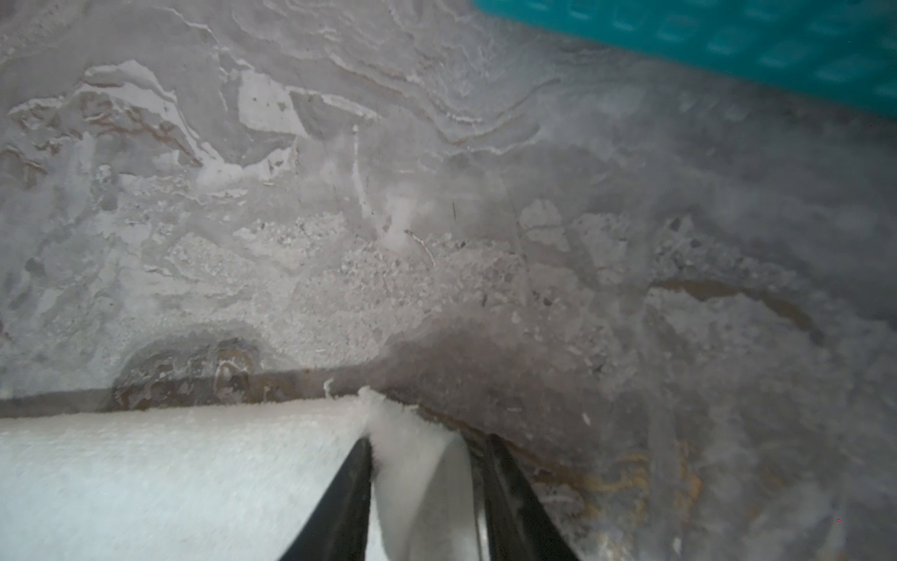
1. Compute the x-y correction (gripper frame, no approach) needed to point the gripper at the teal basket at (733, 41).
You'd move 6.7 cm right and 9.9 cm up.
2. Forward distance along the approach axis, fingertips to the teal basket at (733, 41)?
Roughly 1.9 cm.
